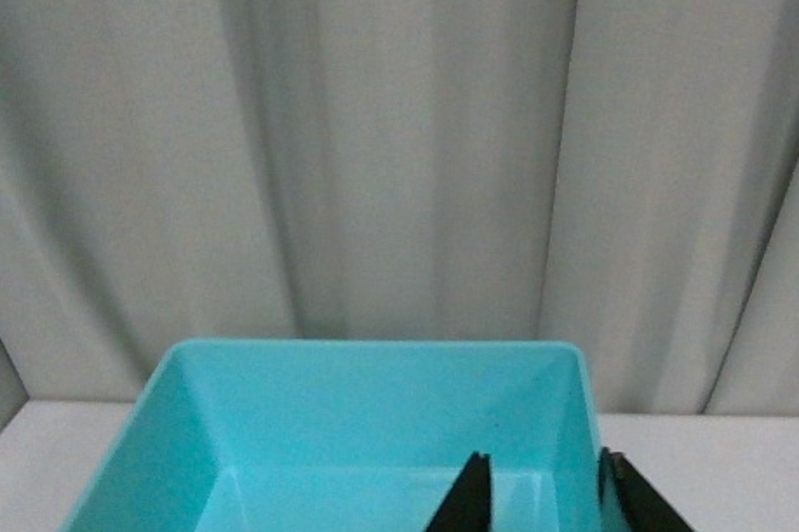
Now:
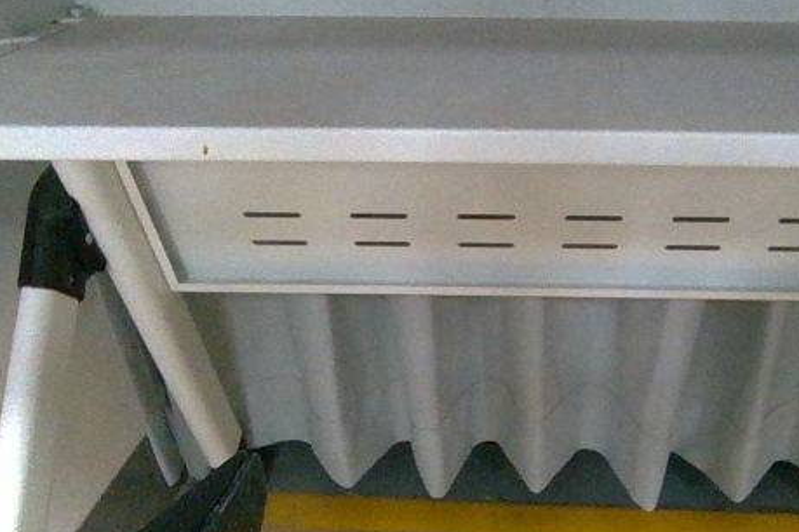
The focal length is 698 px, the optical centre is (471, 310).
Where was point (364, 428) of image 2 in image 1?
hidden
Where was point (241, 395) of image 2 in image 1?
hidden
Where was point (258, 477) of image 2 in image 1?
on the gripper
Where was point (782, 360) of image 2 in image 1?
out of view
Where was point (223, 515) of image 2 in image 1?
on the gripper
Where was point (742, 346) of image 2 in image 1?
out of view
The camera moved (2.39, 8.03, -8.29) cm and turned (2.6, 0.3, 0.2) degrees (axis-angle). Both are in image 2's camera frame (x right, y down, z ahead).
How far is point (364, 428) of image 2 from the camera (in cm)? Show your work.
In image 1: hidden, so can't triangulate
Depth ≈ 79.4 cm
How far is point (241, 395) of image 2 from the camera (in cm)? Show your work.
In image 1: hidden, so can't triangulate
Depth ≈ 76.9 cm
